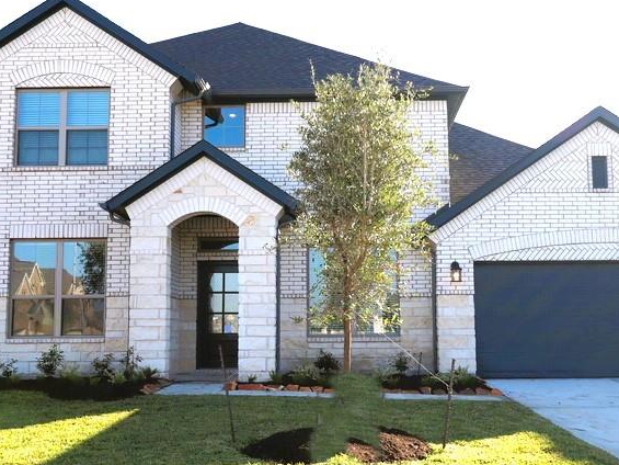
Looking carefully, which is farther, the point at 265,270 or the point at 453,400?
the point at 265,270

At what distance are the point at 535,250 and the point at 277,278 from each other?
16.7ft

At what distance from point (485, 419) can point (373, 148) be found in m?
3.83

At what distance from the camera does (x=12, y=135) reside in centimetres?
1479

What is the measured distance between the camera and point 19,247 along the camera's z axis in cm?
1458

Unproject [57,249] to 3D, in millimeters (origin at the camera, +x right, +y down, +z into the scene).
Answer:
(-4992, 336, 14529)

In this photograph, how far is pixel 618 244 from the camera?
46.1 ft

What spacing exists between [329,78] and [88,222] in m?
6.38

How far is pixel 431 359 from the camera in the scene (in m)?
14.2

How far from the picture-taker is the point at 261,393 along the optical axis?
11.6 meters

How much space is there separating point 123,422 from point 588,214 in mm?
9727

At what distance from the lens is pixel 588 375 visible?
13805 millimetres

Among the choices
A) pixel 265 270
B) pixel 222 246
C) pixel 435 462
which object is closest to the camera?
pixel 435 462

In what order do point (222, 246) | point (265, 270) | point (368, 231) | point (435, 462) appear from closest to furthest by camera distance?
1. point (435, 462)
2. point (368, 231)
3. point (265, 270)
4. point (222, 246)

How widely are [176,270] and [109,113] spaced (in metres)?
3.48

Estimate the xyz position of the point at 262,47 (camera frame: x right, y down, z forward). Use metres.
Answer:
(-1.15, -4.51, 17.78)

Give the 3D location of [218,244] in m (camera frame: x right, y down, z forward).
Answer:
(-1.92, 0.24, 15.41)

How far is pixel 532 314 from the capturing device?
14112 millimetres

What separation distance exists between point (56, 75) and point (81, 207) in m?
2.78

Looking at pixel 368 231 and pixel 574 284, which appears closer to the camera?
pixel 368 231

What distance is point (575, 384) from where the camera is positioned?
12923 millimetres

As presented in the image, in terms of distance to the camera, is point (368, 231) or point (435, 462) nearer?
point (435, 462)

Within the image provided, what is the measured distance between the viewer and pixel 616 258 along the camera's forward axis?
14044mm
